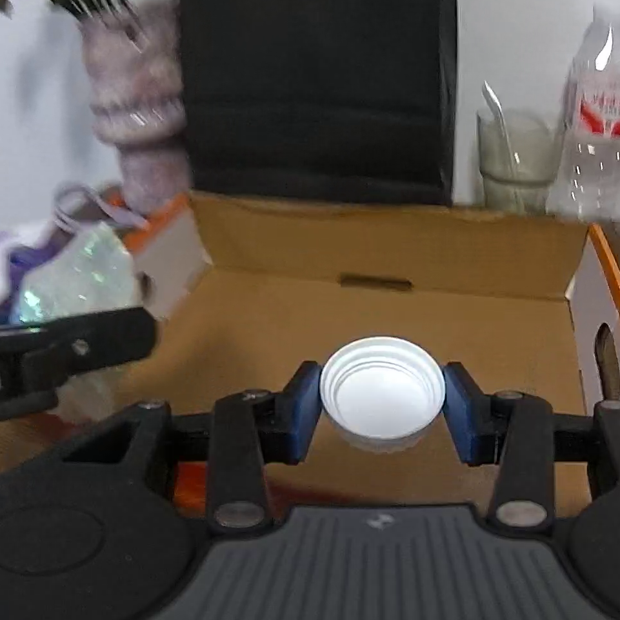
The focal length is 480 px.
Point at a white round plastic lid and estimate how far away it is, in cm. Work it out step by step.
Location: (382, 387)
Edges: (320, 389), (444, 389)
Size in pixels = 444 - 320 = 124 px
Actual size ≈ 3.2 cm
Distance = focal length × actual size / size in pixels = 480 × 3.2 / 124 = 12.4 cm
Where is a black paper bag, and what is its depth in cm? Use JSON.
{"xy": [317, 14], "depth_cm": 35.5}
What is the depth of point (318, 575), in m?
0.045
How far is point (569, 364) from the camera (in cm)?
30.2
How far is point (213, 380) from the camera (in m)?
0.301
